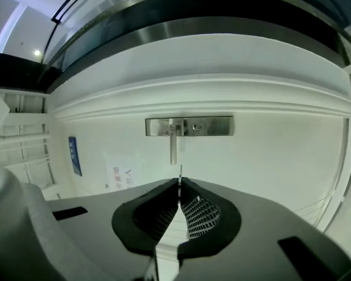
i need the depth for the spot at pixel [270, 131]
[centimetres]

30.0 centimetres.

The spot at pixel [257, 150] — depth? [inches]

12.8 inches.

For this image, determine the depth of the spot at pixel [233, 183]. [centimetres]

37.0 centimetres.

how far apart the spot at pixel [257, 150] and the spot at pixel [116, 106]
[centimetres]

59.9 centimetres.

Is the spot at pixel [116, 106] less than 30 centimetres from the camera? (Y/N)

N.

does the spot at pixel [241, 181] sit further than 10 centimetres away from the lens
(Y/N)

Y.

